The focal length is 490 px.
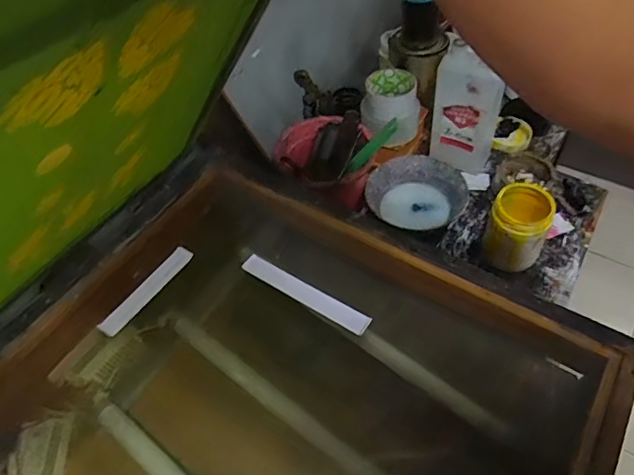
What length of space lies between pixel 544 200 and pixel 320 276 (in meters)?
0.336

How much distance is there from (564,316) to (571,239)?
27.2 centimetres

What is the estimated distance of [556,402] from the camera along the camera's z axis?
0.558 meters

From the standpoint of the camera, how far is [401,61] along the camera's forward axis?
807 millimetres

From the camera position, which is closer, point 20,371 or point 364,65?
point 20,371

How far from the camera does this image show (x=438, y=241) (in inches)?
29.67

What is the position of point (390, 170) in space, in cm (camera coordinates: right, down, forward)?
(12.1, -10.9, 79.3)

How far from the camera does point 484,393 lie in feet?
1.893

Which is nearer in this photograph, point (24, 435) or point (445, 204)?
point (24, 435)

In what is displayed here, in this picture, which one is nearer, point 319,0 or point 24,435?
point 24,435

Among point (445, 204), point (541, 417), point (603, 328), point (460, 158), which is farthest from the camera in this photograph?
point (460, 158)

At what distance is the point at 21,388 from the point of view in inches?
23.69

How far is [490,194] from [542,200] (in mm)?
134

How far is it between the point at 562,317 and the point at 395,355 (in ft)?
0.627

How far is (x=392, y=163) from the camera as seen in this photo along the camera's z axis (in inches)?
31.12

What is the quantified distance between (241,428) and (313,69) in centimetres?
88.2

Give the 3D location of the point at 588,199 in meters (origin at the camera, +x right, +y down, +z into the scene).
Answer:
(0.433, -0.061, 0.755)

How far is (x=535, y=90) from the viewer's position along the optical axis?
0.246m

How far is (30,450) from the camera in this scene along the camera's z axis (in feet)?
1.872

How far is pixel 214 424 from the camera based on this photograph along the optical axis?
23.13 inches

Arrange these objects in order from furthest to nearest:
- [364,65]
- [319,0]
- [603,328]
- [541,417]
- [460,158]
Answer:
[364,65] → [319,0] → [460,158] → [541,417] → [603,328]

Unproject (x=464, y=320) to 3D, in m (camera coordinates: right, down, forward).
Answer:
(0.184, 0.103, 0.600)

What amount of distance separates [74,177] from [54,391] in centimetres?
36.2
